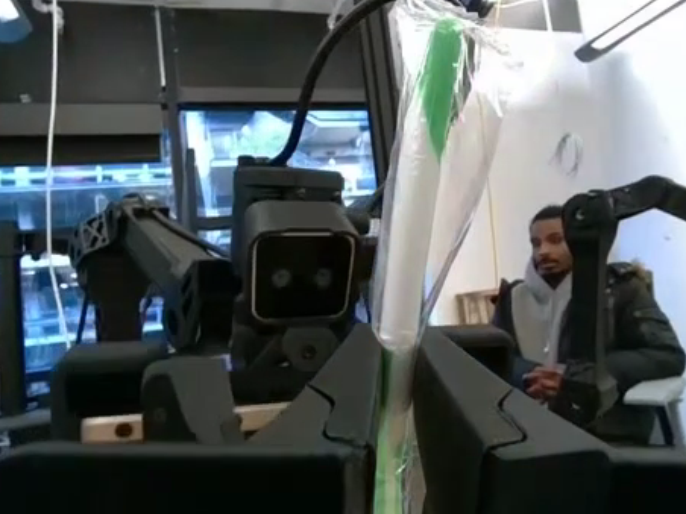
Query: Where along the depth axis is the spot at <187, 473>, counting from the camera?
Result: 1.4 in
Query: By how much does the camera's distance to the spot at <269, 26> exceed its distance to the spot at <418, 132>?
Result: 125.5 in
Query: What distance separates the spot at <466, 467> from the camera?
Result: 2.8 in
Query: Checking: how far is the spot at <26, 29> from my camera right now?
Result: 82.5 in
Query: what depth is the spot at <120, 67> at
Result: 118.3 in
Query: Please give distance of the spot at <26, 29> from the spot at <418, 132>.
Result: 102.5 in
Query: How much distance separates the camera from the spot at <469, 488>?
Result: 2.7 in
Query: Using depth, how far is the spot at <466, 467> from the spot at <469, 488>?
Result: 0.1 in
